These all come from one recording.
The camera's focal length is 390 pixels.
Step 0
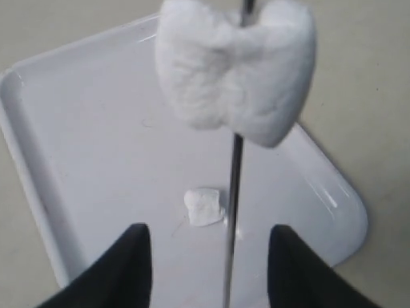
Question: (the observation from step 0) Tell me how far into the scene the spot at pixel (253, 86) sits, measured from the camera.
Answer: 0.092 meters

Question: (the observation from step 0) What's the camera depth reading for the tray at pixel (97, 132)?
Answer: 0.298 meters

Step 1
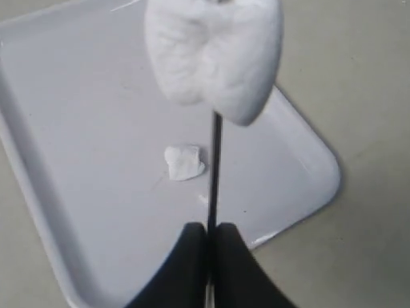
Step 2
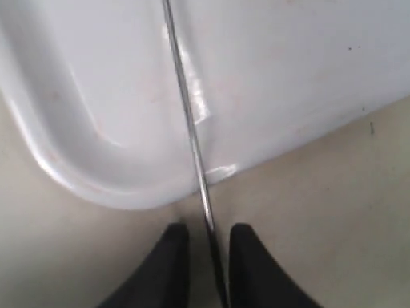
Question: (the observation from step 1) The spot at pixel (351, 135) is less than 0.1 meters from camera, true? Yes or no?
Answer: no

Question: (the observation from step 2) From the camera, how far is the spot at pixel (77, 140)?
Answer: 0.117 meters

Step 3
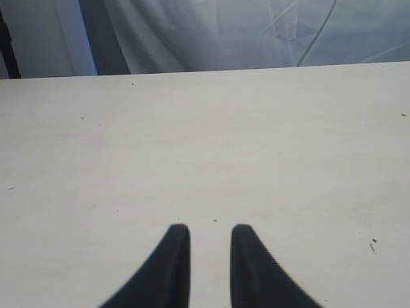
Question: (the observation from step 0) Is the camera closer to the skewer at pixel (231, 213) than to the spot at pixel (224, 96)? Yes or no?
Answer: no

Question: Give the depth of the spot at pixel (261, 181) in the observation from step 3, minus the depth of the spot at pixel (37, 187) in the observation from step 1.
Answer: 0.142 meters

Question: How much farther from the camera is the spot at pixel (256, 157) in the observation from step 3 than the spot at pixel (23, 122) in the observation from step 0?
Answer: 0.132 meters

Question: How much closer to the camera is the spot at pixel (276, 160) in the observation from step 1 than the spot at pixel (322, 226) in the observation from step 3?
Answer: 0.063 meters

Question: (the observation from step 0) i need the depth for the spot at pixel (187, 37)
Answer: 0.089 meters

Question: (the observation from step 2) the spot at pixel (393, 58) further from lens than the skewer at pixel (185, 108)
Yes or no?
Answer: yes

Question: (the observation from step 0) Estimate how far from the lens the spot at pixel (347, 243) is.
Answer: 0.256 meters

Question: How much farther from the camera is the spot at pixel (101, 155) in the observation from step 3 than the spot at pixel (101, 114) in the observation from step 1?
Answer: 0.167 meters

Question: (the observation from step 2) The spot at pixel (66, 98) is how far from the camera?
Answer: 0.116 meters

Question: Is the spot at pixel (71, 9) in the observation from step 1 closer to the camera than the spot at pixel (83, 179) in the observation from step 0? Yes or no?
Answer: no

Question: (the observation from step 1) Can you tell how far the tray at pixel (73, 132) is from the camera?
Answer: 0.279 meters

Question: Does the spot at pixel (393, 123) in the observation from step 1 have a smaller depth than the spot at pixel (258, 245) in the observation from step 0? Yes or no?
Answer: no

